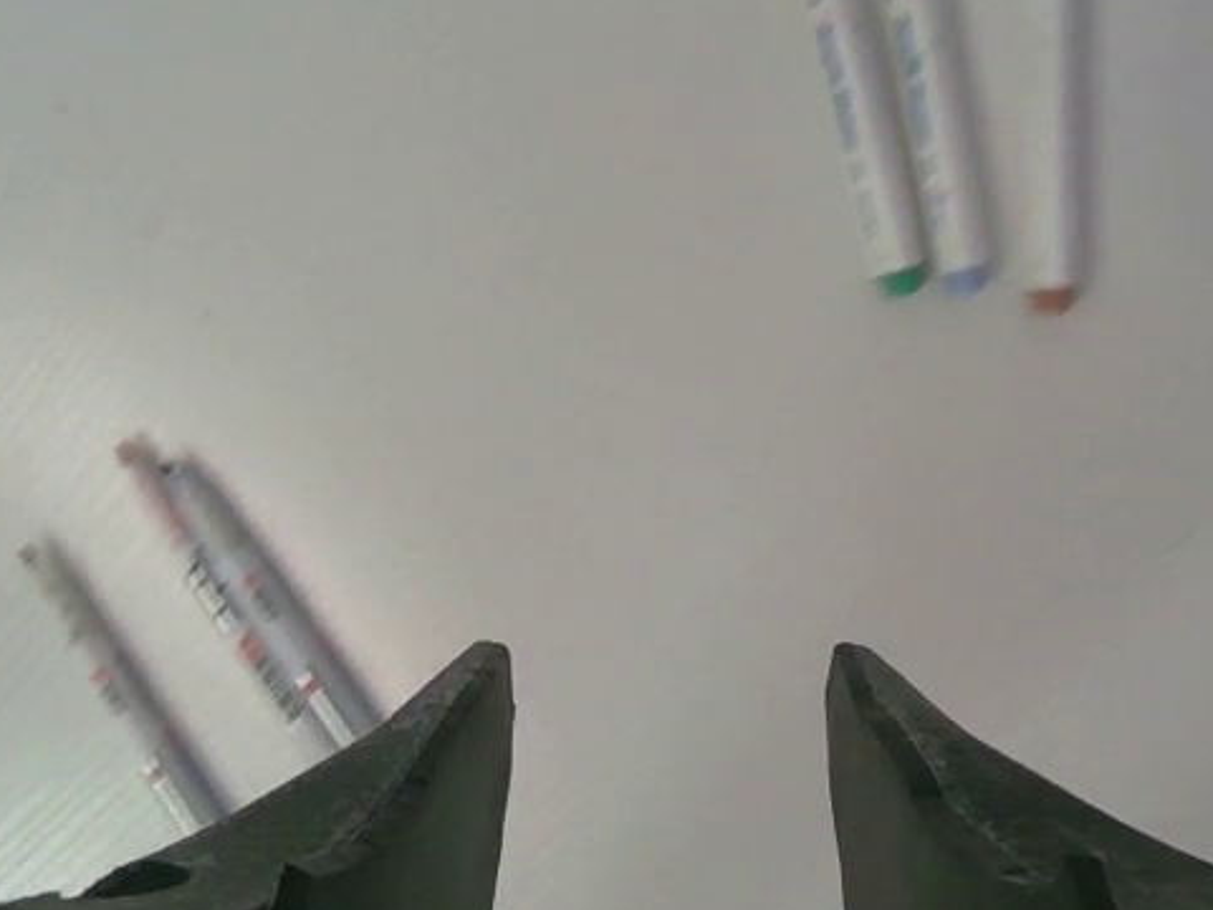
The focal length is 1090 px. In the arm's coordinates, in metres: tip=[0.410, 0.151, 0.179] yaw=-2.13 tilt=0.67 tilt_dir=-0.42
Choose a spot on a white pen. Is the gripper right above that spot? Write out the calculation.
White pen: pixel (946, 82)
Spot straight below the gripper: (739, 466)
Error right in the picture ≈ 0.052 m
Error up in the picture ≈ 0.102 m
Picture right, in the arm's axes = (cos(yaw), sin(yaw)) = (cos(-2.13), sin(-2.13)) = (-0.531, -0.848)
Picture up, in the arm's axes = (-sin(yaw), cos(yaw)) = (0.848, -0.531)
Move = error right × picture right + error up × picture up = 0.052 × (-0.531, -0.848) + 0.102 × (0.848, -0.531) = (0.059, -0.098) m
Target = tip + move = (0.410, 0.151) + (0.059, -0.098) = (0.469, 0.053) m
Length of the move = √(0.059² + (-0.098)²) = 0.114 m
Lined up (within 0.02 m)? 0.114 ≥ 0.02, so no
